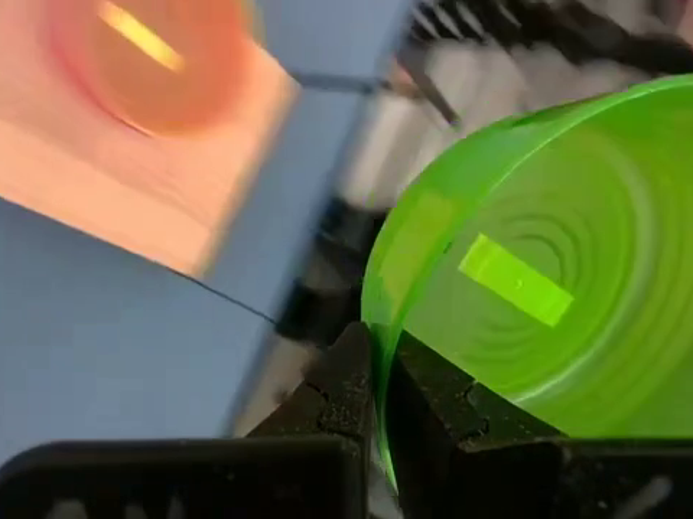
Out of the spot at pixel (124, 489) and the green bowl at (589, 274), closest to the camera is the spot at pixel (124, 489).
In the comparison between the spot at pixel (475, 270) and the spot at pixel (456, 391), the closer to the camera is the spot at pixel (456, 391).
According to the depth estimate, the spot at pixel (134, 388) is 43.5 cm from the camera.
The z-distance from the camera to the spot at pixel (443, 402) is 6.8 cm.
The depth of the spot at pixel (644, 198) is 13.2 cm.
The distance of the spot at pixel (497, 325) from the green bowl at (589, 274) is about 3.3 cm.
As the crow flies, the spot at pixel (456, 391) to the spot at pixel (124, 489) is 5.0 cm.
